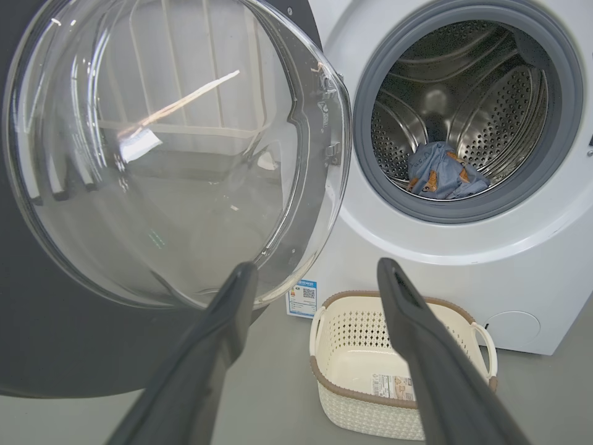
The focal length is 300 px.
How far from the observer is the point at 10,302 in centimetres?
18.0

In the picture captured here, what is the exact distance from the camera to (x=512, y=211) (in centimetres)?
44.8

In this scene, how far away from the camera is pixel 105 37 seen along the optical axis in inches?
7.21

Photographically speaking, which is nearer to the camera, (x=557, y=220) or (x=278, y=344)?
(x=557, y=220)

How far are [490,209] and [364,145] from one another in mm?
230

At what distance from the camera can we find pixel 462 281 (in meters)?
0.52

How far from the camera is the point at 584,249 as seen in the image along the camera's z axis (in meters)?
0.42

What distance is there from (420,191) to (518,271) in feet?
0.73

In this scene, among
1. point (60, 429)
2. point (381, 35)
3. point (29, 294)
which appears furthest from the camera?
point (60, 429)

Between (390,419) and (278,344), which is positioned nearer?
(390,419)

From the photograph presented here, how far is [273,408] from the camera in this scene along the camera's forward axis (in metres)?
0.53

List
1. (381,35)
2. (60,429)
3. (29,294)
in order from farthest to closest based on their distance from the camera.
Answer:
(60,429) → (381,35) → (29,294)

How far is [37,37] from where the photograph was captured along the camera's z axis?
6.31 inches

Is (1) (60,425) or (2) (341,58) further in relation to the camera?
(1) (60,425)

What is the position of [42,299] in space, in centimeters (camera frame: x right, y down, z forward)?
(-15.5, 4.7, 19.4)

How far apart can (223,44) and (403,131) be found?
0.59 metres

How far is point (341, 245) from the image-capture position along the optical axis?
55.3 centimetres

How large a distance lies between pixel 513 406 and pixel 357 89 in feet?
1.93

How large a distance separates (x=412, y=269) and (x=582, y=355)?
0.42 metres

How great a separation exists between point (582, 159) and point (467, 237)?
19.7 cm

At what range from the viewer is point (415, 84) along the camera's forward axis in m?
0.68

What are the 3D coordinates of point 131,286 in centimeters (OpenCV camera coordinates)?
(-12.2, 4.8, 23.5)

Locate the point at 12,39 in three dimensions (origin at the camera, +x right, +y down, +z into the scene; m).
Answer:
(-0.145, -0.093, 0.154)
